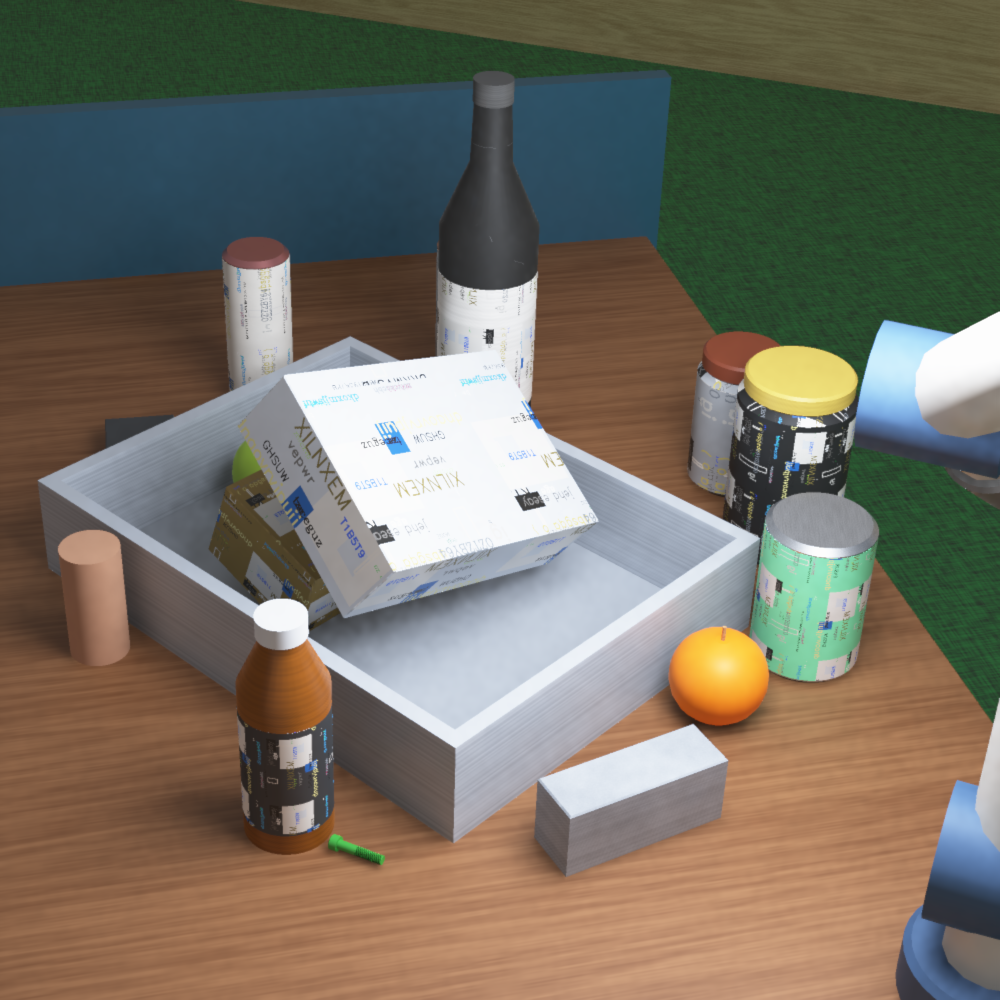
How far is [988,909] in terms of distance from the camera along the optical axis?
36.82 inches

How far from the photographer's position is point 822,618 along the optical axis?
1204 mm

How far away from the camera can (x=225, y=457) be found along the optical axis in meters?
1.397

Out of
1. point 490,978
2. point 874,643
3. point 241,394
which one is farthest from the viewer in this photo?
point 241,394

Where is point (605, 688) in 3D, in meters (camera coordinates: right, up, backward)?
(0.067, -0.119, -1.167)

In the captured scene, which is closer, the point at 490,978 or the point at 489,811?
the point at 490,978

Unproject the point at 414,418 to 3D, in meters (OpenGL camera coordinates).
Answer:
(-0.056, 0.053, -1.206)

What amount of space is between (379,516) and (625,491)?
239 mm

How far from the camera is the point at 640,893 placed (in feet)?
3.515

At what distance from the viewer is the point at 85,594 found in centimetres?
119.7

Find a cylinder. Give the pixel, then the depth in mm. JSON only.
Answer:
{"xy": [94, 597], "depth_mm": 1199}

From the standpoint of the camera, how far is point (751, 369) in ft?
4.264

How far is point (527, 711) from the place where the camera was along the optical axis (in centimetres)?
110.4

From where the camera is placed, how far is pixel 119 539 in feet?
4.044

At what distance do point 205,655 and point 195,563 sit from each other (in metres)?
0.127

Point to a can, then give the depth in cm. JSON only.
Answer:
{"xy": [813, 585], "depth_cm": 119.0}

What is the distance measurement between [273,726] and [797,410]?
1.479ft

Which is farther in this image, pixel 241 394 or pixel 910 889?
pixel 241 394

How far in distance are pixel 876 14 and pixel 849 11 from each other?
5.7 cm
